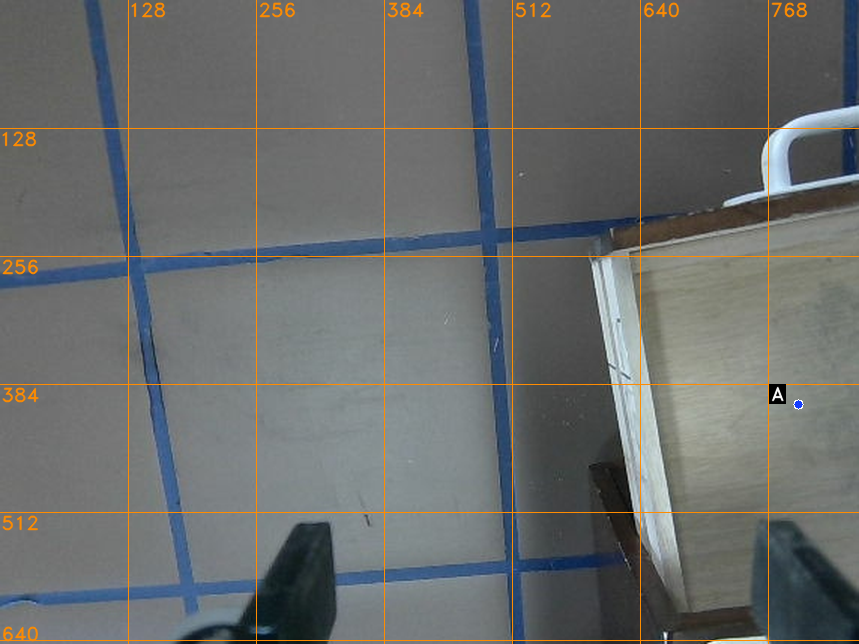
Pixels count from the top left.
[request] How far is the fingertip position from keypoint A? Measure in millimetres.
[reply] Approx. 251 millimeters
